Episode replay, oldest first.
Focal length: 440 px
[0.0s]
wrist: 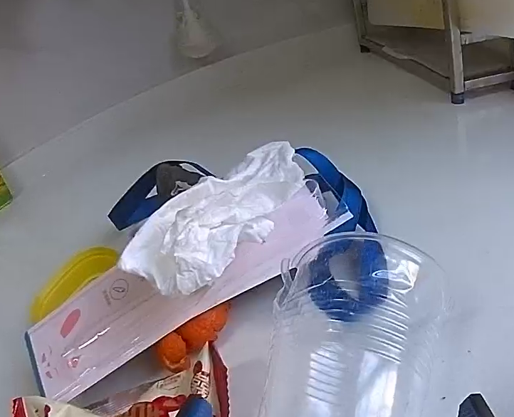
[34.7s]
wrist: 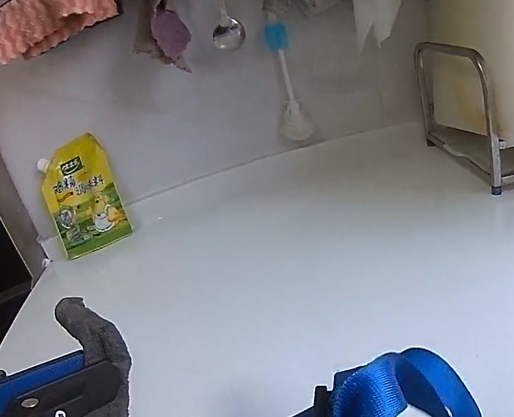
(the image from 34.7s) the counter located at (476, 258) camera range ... 36.0 cm.
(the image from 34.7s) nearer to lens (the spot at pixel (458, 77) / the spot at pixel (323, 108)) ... The spot at pixel (458, 77).
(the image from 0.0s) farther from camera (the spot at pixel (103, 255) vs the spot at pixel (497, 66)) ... The spot at pixel (497, 66).
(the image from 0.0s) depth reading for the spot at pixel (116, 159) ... 47.7 cm.
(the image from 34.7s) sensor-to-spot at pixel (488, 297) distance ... 30.9 cm.
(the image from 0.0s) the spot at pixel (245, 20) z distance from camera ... 50.3 cm.
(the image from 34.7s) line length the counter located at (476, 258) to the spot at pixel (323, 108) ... 35.8 cm.
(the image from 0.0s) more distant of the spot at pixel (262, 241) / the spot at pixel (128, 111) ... The spot at pixel (128, 111).
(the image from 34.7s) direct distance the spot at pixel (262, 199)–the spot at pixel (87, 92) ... 32.1 cm.
